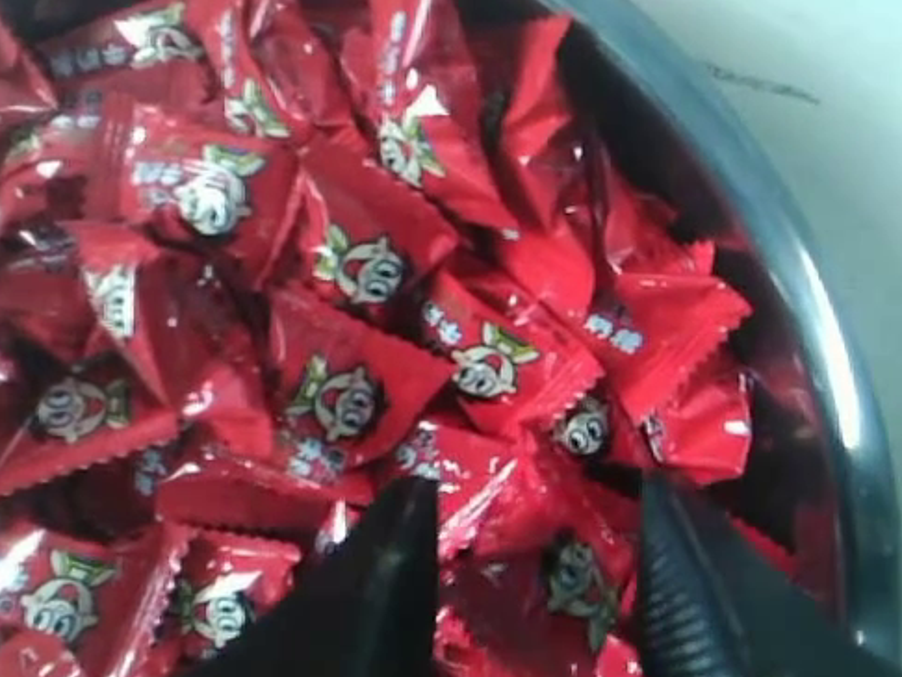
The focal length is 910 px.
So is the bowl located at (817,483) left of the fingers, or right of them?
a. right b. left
a
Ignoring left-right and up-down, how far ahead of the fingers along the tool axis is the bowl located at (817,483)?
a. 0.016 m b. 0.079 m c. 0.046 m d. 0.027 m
a
